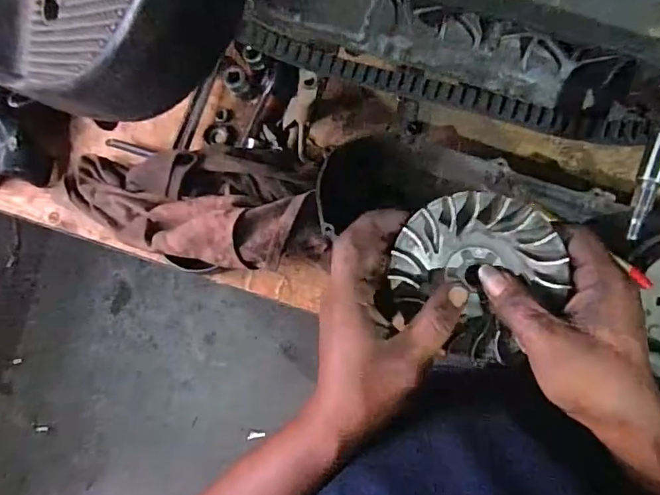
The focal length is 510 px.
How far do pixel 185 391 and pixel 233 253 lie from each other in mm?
926

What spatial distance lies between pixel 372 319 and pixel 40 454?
1524 mm

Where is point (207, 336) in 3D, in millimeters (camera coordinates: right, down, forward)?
(-328, 241, 1400)

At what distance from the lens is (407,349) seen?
307 mm

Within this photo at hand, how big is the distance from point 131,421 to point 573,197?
129.3cm

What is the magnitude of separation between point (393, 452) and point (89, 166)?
528 millimetres

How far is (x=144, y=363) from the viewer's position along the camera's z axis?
1404 millimetres

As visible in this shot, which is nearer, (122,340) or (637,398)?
(637,398)

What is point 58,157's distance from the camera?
689 millimetres

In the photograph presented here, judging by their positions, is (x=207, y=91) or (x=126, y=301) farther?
(x=126, y=301)

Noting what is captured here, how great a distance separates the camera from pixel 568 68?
1.242ft

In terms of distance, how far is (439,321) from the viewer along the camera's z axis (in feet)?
1.019

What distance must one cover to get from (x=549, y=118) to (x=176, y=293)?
3.959 feet

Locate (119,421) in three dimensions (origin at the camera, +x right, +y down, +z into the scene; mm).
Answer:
(-565, 468, 1410)

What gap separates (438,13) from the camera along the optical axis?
0.386 metres

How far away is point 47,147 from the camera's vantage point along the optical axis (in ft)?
2.235

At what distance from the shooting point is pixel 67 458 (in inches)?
57.13

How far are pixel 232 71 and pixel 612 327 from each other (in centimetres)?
51.0

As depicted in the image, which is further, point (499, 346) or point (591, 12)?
point (499, 346)

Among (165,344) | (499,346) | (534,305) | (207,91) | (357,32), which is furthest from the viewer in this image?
(165,344)

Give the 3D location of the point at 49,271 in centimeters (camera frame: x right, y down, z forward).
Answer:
(-82.0, 7.1, 154.4)

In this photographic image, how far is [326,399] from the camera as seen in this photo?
328 millimetres

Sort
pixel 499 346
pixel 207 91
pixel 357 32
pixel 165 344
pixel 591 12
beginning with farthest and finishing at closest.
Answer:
pixel 165 344, pixel 207 91, pixel 357 32, pixel 499 346, pixel 591 12
